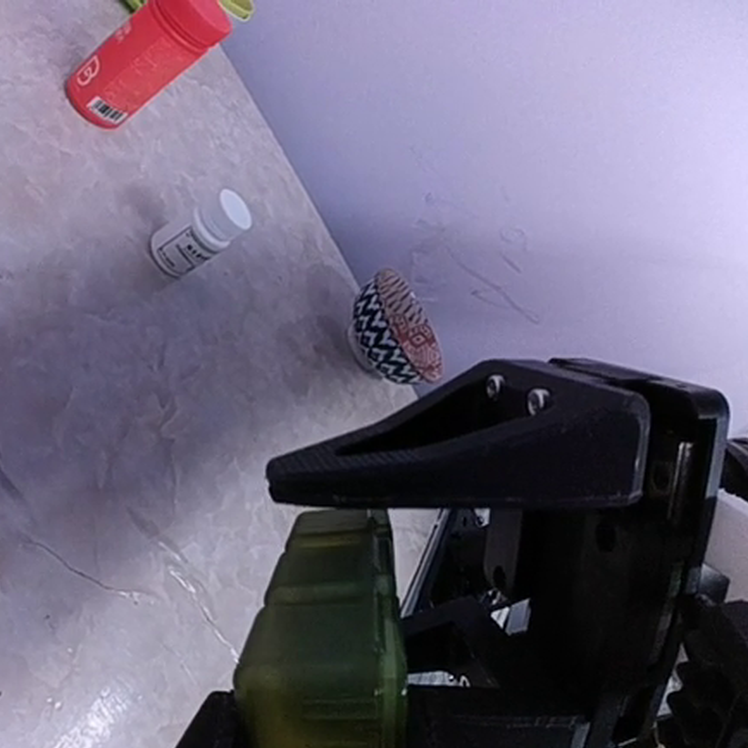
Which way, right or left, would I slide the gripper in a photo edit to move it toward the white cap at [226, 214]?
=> Left
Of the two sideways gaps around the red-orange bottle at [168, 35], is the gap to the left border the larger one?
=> No
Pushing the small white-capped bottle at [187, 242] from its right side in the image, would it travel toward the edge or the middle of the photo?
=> The edge
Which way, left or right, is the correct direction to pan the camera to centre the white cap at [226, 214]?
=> Left
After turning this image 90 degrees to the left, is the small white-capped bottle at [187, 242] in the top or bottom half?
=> Bottom
